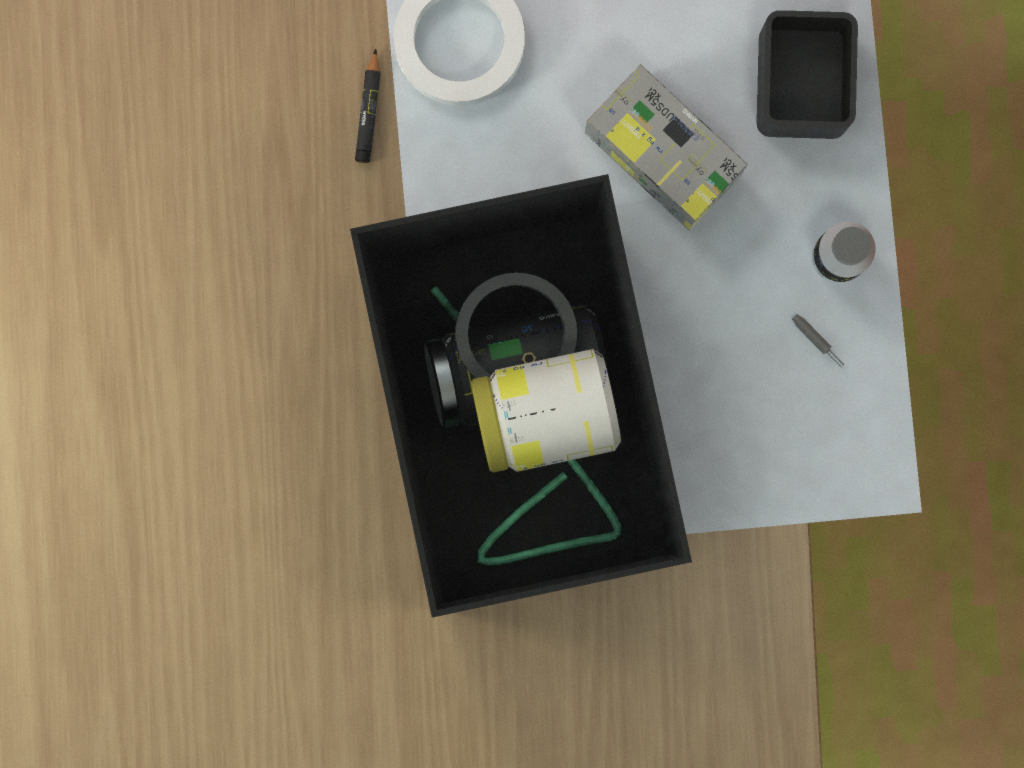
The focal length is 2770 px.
The jar at (546, 412) is at a depth of 2.1 m.
The bottle at (843, 252) is at a depth of 2.2 m.
The point at (613, 314) is at a depth of 2.3 m.
The marker at (368, 111) is at a depth of 2.3 m.
The point at (489, 367) is at a depth of 2.2 m.
The point at (120, 242) is at a depth of 2.3 m.
From the viewpoint of this photo, the point at (245, 221) is 2.3 m away.
Straight-line distance, the bottle at (843, 252) to the jar at (546, 412): 0.3 m.
